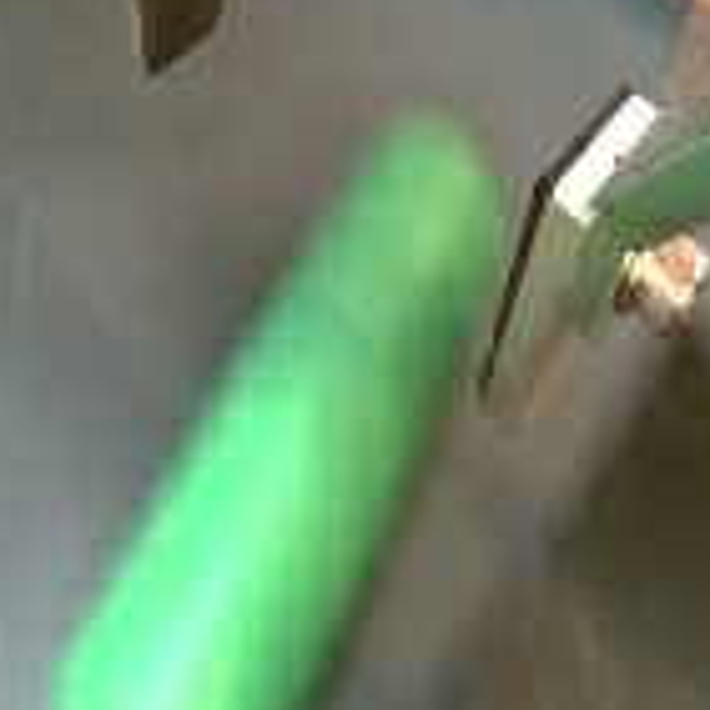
Query: Find the depth of point (455, 385). Measure in centimetres. Leave out the unit.
Result: 16.4
Query: Less than 30 cm from the camera: is that where point (244, 551) is? Yes or no?
Result: Yes.
Query: Say how far point (455, 385) is from point (355, 485). Measure in centimetres. Leave out the unit.
Result: 4.5
Query: Point (395, 490) — depth? Measure in centimetres. Leave out the unit.
Result: 13.4
Query: How much distance lies between point (244, 551) and point (259, 415), point to point? Measure in centimetres. Leave out the unit.
Result: 1.7
